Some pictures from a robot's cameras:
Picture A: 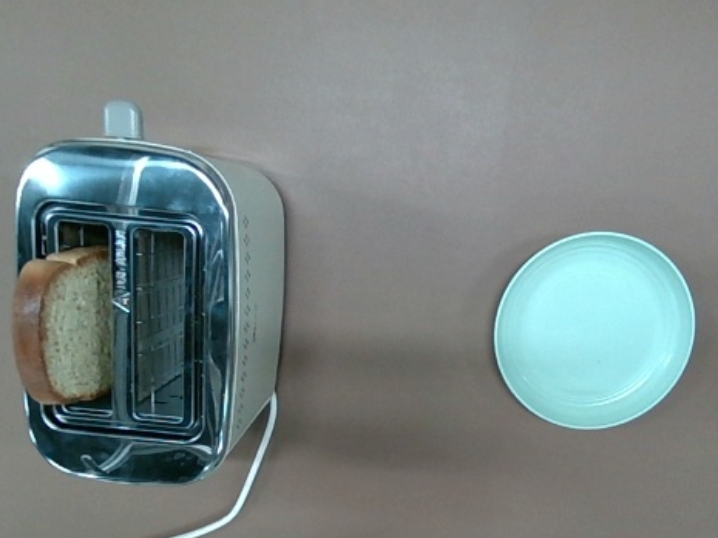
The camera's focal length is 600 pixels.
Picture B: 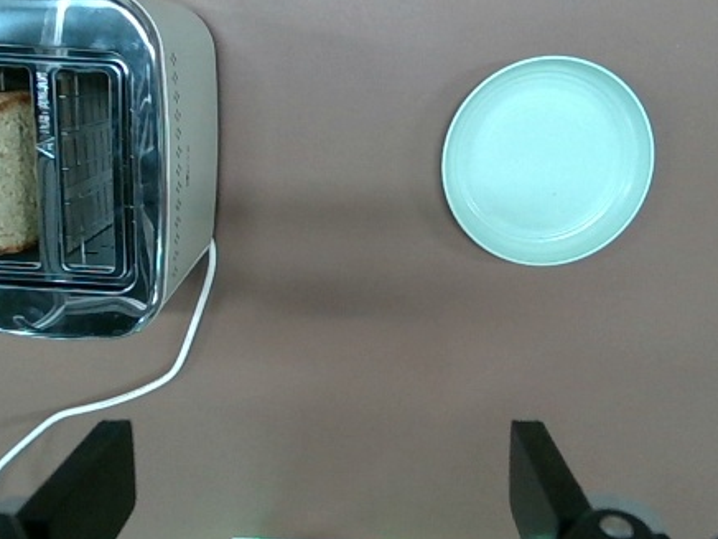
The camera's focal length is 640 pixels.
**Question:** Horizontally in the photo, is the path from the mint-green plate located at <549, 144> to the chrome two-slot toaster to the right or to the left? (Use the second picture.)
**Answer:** left

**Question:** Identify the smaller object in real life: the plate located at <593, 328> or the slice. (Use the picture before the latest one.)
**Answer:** slice

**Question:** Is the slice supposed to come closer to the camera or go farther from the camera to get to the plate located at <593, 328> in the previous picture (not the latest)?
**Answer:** farther

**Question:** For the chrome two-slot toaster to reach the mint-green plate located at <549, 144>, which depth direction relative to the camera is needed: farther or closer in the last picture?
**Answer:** farther

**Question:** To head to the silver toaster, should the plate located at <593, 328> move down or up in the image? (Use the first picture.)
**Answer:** up

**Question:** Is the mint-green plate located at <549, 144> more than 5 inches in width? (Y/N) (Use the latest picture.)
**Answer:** Y

